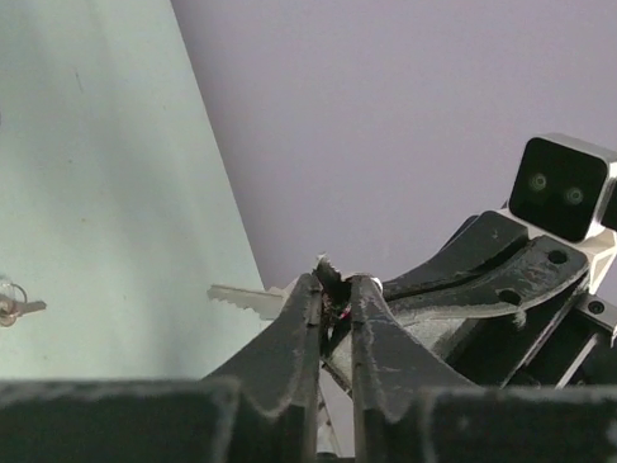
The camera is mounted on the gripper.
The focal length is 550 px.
Between the spot at pixel 493,239 and the spot at pixel 77,131, which is nearer the lens? Reply in plain English.
Answer:
The spot at pixel 493,239 is in front.
depth of the spot at pixel 584,372
Round it. Reply in plain English.
Answer:
The depth is 0.25m.
0.2m — is the spot at pixel 342,291 closer than that to the camera?
Answer:
Yes.
Does the spot at pixel 105,29 or the spot at pixel 419,51 sit farther from the camera? Reply in plain English.
Answer:
The spot at pixel 419,51, by depth.
how far away is the spot at pixel 417,143 from the camera in this shot
Round it. Reply in plain English.
Answer:
I'd say 0.73m.
how far is it the spot at pixel 77,131 to the spot at pixel 105,29
Round it. Reply in plain English.
Answer:
approx 0.16m
